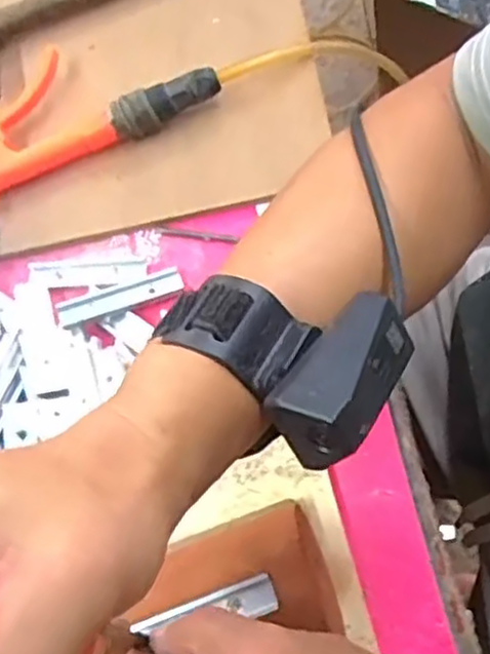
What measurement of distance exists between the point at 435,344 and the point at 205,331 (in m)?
0.32

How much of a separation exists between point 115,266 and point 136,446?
27.2 cm

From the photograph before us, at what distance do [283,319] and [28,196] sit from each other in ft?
0.98

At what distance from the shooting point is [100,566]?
20.4 centimetres

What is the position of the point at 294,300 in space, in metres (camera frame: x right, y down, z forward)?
(0.022, -0.011, 0.303)

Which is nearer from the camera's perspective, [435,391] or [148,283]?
[148,283]

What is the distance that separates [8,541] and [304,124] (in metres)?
0.37

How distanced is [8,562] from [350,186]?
7.94 inches

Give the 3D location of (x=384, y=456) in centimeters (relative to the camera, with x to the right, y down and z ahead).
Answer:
(8.6, 7.8, 43.4)

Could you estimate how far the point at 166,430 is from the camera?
259 mm

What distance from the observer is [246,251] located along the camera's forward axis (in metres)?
0.32

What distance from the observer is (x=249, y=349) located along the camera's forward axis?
0.28 meters

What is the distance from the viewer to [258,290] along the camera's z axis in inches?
11.26

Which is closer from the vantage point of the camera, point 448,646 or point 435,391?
point 448,646

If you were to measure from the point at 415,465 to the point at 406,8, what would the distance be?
0.68 meters

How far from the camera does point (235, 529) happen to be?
0.37m

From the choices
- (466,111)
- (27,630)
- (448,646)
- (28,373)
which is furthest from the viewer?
(28,373)

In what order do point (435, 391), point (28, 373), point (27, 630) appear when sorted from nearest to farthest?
point (27, 630) < point (28, 373) < point (435, 391)

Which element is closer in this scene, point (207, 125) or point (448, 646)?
point (448, 646)

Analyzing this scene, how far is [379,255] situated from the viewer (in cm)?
30.8

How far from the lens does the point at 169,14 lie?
542 millimetres

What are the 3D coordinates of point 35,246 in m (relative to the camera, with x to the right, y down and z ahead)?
(-0.135, -0.054, 0.520)

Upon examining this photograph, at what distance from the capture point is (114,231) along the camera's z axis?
0.51 meters
